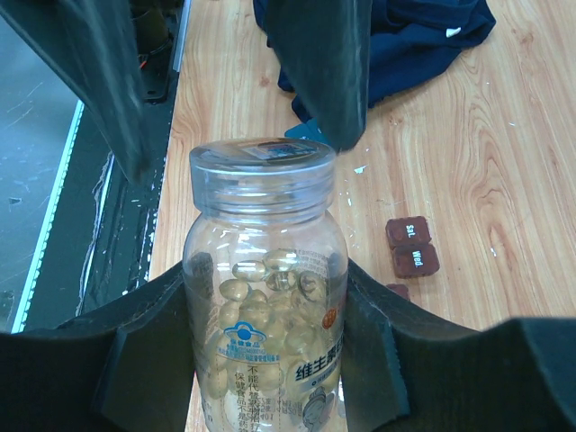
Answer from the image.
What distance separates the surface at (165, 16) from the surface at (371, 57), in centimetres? 31 centimetres
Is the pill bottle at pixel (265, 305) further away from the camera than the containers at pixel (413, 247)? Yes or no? no
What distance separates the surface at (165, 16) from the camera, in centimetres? 49 centimetres
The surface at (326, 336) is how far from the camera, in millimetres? 94 millimetres
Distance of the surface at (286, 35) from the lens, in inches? 5 inches
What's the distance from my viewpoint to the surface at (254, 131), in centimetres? 42 centimetres
